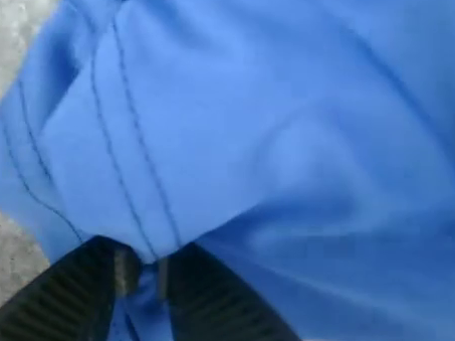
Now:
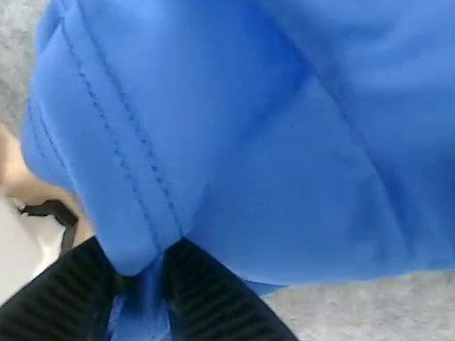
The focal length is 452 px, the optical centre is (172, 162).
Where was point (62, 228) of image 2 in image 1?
out of view
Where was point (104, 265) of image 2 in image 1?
on the gripper
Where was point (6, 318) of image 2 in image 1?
on the gripper
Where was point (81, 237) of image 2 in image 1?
out of view
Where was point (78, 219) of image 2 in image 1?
out of view
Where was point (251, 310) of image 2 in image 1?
on the gripper
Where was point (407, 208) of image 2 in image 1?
out of view
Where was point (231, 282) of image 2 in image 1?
on the gripper
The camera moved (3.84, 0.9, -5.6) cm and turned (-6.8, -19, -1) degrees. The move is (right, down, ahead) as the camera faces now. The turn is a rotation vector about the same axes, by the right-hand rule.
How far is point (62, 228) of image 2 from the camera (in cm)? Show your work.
Same point in image 1: out of view, so can't triangulate
Estimated depth: about 21.8 cm
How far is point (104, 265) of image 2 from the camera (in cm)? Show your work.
Same point in image 1: it moves with the camera, so can't triangulate
Estimated depth: about 11.2 cm
